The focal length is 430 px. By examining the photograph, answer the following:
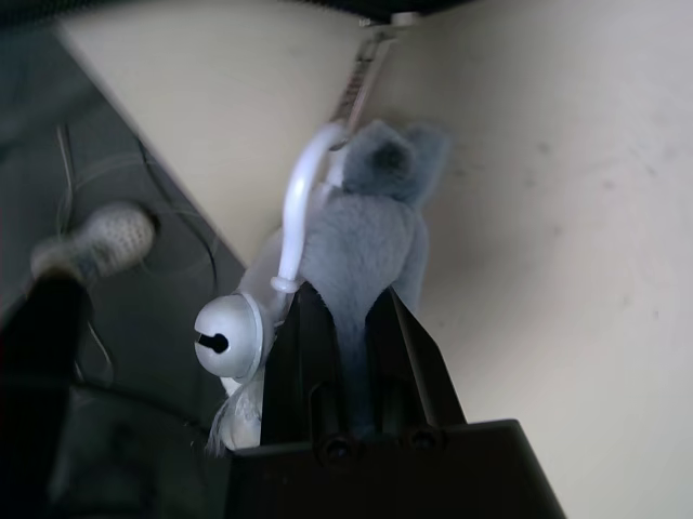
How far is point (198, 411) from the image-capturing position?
1442 mm

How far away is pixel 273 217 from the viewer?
0.542ft

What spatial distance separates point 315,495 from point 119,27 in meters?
0.137

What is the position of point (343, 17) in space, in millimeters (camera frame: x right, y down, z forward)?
(1, -73, 128)

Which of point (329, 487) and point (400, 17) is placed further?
point (400, 17)

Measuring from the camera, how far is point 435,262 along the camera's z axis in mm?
181

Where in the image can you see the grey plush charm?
(364,243)

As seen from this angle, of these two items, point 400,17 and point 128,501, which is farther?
point 128,501

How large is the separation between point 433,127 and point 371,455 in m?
0.116

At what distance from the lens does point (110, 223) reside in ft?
3.326

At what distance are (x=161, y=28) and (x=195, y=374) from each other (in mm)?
1356

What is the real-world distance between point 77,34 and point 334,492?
0.467 feet

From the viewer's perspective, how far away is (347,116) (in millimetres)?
144

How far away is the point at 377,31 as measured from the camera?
0.131 metres

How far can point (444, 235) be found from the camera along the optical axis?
174 mm

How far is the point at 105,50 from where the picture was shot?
0.128 meters

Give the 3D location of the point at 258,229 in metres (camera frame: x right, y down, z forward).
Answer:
(-0.032, -0.011, 0.168)
